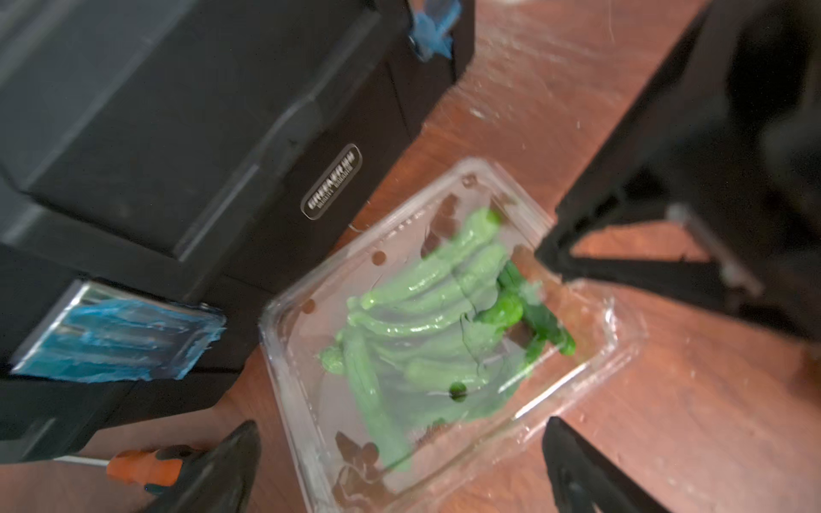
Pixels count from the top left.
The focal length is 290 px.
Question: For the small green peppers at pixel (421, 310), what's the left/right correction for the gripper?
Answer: 12 millimetres to the right

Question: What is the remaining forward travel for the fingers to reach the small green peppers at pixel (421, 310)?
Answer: 111 millimetres

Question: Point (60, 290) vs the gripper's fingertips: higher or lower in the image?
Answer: higher

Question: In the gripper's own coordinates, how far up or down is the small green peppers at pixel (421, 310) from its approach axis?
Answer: 36 millimetres down

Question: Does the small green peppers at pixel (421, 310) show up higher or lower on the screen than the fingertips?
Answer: higher

